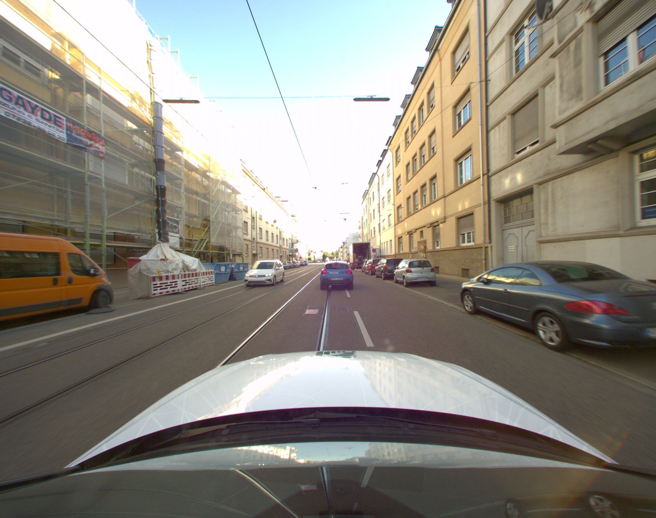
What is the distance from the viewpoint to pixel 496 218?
1130cm

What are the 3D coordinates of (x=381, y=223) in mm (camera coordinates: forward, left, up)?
(38255, -7571, 5187)

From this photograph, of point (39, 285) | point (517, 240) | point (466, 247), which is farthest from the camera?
point (466, 247)

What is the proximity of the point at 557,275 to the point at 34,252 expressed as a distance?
12.1m

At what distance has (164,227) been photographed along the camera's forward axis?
14.0 metres

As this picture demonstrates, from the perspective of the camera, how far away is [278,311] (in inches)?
286

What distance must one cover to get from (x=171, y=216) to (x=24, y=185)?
23.9ft

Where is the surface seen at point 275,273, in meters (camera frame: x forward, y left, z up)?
(15.74, 3.64, -1.00)

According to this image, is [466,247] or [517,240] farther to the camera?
[466,247]

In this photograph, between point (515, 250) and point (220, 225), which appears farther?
point (220, 225)

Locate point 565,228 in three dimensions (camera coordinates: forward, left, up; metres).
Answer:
(7.96, -7.54, 0.93)

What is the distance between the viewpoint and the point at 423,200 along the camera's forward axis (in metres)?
20.4

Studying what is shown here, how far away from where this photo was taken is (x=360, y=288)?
12.7 meters

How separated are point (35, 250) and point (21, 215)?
4497mm

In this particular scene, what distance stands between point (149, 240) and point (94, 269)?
1010 cm

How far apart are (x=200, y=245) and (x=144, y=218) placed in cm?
528

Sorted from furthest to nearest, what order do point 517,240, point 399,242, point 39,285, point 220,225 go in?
point 399,242 → point 220,225 → point 517,240 → point 39,285

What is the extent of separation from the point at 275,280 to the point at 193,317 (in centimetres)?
874

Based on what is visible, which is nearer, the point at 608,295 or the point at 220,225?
the point at 608,295

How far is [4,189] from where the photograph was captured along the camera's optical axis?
928 centimetres

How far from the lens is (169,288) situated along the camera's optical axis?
1185 cm

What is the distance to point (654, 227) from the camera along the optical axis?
18.5 ft

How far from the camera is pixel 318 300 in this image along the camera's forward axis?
30.4 ft
